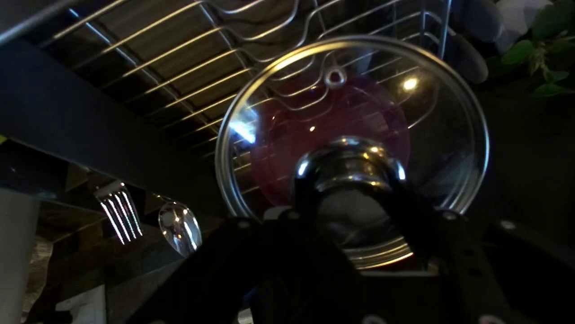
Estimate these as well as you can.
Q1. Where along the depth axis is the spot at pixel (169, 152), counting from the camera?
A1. 388 millimeters.

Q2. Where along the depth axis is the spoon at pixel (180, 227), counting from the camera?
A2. 358 millimeters.

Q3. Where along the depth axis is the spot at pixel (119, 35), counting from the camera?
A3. 288 millimeters.

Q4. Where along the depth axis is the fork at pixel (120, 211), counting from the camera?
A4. 293 millimeters.

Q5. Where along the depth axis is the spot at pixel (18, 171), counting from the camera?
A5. 267 millimeters.

